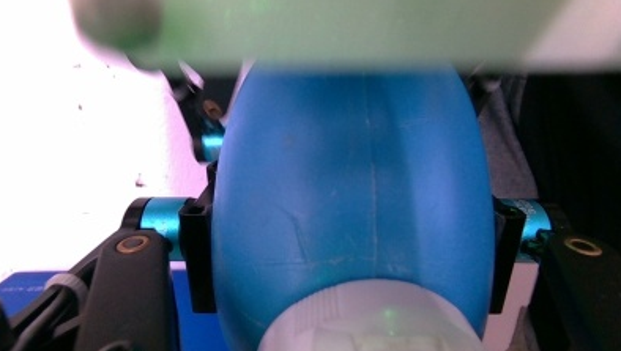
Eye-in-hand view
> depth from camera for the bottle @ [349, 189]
~66 millimeters.
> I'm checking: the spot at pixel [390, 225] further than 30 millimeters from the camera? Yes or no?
Yes.
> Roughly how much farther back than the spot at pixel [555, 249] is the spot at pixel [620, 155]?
~216 millimeters.
